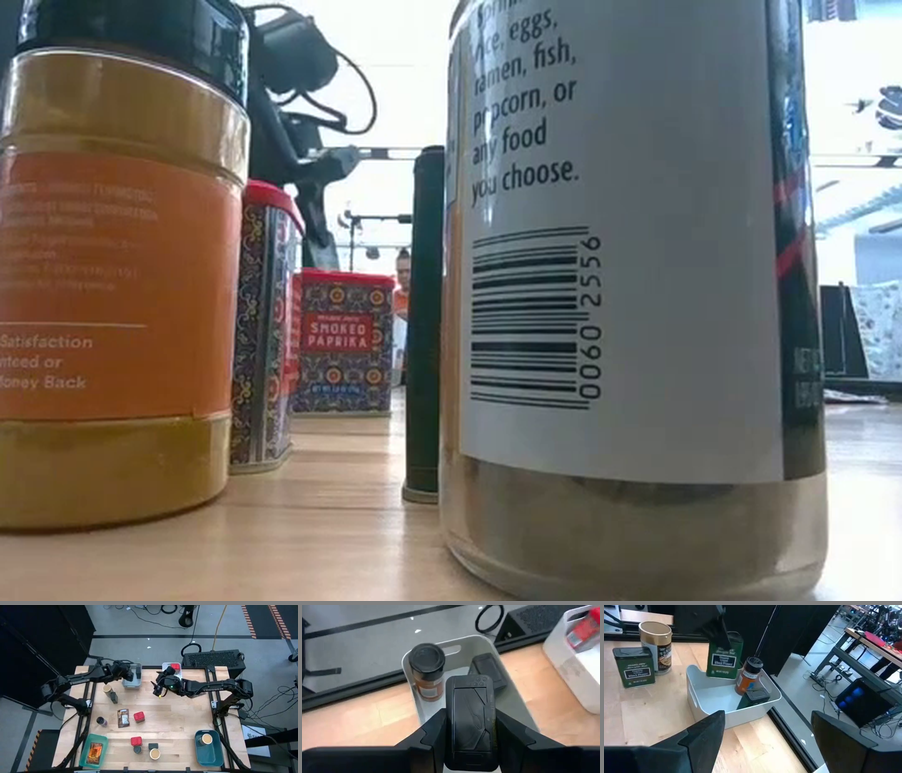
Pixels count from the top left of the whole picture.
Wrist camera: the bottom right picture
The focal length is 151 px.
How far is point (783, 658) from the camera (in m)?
1.852
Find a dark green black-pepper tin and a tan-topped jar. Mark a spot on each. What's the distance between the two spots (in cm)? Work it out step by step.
Dark green black-pepper tin: at (724, 658), depth ~ 27.7 cm
Tan-topped jar: at (656, 640), depth ~ 30.8 cm
Offset in the image plane ~ 15.4 cm
Depth offset = 30.8 - 27.7 = 3.1 cm
Total distance = sqrt(offset in the image plane**2 + depth offset**2) = sqrt(15.4**2 + 3.1**2) = 15.7 cm
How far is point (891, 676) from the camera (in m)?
2.246
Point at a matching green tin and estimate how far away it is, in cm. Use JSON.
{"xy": [635, 665], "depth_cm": 29.5}
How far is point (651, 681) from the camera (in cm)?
34.1
